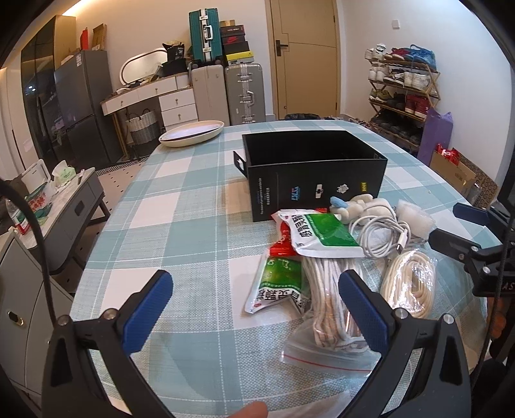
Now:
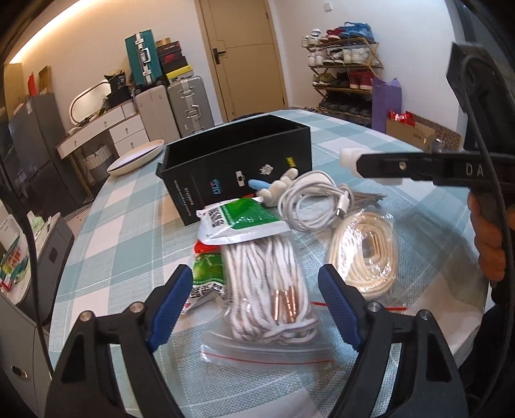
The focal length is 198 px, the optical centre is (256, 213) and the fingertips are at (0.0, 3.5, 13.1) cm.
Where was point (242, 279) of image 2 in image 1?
[328, 293]
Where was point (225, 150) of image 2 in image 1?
[312, 163]
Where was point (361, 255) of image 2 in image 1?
[410, 289]
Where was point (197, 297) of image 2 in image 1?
[271, 300]
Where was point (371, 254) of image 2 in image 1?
[415, 289]
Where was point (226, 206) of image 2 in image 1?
[310, 217]
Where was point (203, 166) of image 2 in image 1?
[288, 171]
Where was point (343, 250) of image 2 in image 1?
[396, 282]
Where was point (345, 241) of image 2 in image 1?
[399, 274]
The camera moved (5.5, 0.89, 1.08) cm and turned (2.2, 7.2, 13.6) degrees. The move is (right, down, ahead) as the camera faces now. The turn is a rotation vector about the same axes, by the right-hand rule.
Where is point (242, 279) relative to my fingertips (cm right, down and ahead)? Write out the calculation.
Same point in image 1: (328, 293)
Lens distortion: too large to triangulate
Estimated depth ≈ 11.7 cm
Right of the camera = (x − centre x) × depth / focal length = (242 − 256) × 11.7 / 198 = -0.8 cm
Down from the camera = (y − centre y) × depth / focal length = (279 − 213) × 11.7 / 198 = 3.9 cm
From the fingertips = (right, down, depth) − fingertips = (-0.8, 3.9, 11.7) − (0.0, 3.5, 13.1) = (-0.8, 0.4, -1.4) cm
Between the fingers? yes
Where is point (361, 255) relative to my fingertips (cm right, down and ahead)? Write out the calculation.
Same point in image 1: (410, 289)
Lens distortion: too large to triangulate
Estimated depth ≈ 13.1 cm
Right of the camera ≈ 7.9 cm
Down from the camera ≈ 3.1 cm
From the fingertips = (right, down, depth) − fingertips = (7.9, 3.1, 13.1) − (0.0, 3.5, 13.1) = (7.9, -0.4, 0.0) cm
Between the fingers? no
